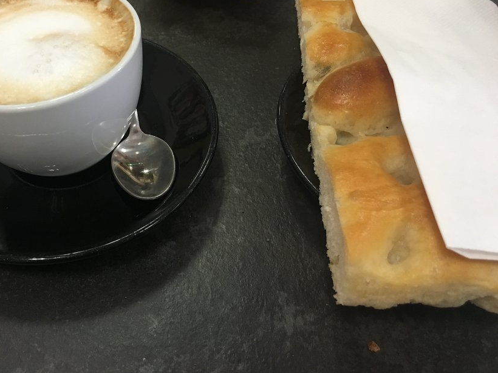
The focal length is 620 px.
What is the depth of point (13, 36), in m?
0.274
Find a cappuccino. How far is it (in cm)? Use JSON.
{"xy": [32, 44], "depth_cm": 26.9}
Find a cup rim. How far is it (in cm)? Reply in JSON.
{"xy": [36, 104], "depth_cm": 23.8}
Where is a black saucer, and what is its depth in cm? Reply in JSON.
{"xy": [79, 198], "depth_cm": 27.8}
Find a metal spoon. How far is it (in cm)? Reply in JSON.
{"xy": [143, 164], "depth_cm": 28.5}
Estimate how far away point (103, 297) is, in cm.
25.9
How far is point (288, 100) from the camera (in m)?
0.298
